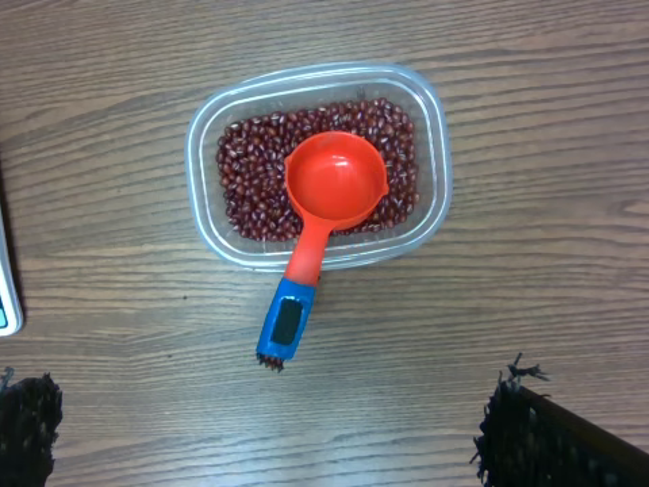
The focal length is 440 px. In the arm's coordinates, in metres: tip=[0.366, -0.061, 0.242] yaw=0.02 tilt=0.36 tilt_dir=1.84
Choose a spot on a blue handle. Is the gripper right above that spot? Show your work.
Blue handle: pixel (291, 318)
Going straight down, the gripper lands at: (304, 278)
Offset right in the picture ≈ -0.007 m
Offset up in the picture ≈ -0.023 m
Picture right, in the arm's axes = (cos(yaw), sin(yaw)) = (cos(0.02), sin(0.02)) = (1.000, 0.020)
Picture up, in the arm's axes = (-sin(yaw), cos(yaw)) = (-0.020, 1.000)
Move = offset right · picture right + offset up · picture up = -0.007 · (1.000, 0.020) + (-0.023) · (-0.020, 1.000) = (-0.007, -0.023) m
New position = tip + move = (0.366, -0.061) + (-0.007, -0.023) = (0.359, -0.084) m
Distance to move = √((-0.007)² + (-0.023)²) = 0.024 m
Lined up (within 0.02 m)? 0.024 ≥ 0.02, so no
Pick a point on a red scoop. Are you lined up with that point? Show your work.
Red scoop: pixel (331, 183)
Going straight down, the gripper lands at: (304, 278)
Offset right in the picture ≈ 0.016 m
Offset up in the picture ≈ 0.058 m
Picture right, in the arm's axes = (cos(yaw), sin(yaw)) = (cos(0.02), sin(0.02)) = (1.000, 0.020)
Picture up, in the arm's axes = (-sin(yaw), cos(yaw)) = (-0.020, 1.000)
Move = offset right · picture right + offset up · picture up = 0.016 · (1.000, 0.020) + 0.058 · (-0.020, 1.000) = (0.015, 0.058) m
New position = tip + move = (0.366, -0.061) + (0.015, 0.058) = (0.381, -0.003) m
Distance to move = √(0.015² + 0.058²) = 0.060 m
Lined up (within 0.02 m)? 0.060 ≥ 0.02, so no
